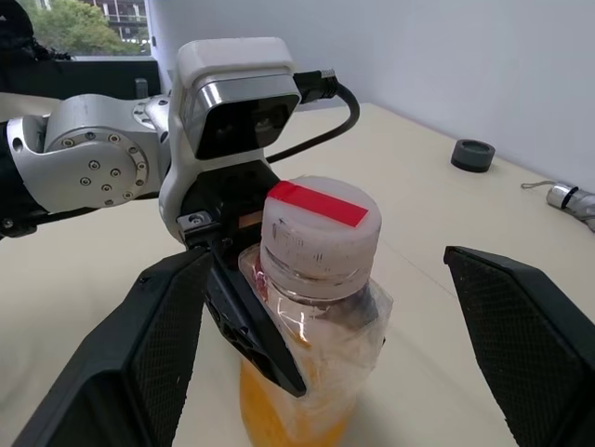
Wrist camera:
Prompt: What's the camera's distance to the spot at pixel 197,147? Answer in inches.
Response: ~5.9 inches

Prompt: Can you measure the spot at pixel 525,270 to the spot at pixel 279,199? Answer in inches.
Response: ~3.3 inches

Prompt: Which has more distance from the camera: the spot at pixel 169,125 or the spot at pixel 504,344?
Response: the spot at pixel 169,125

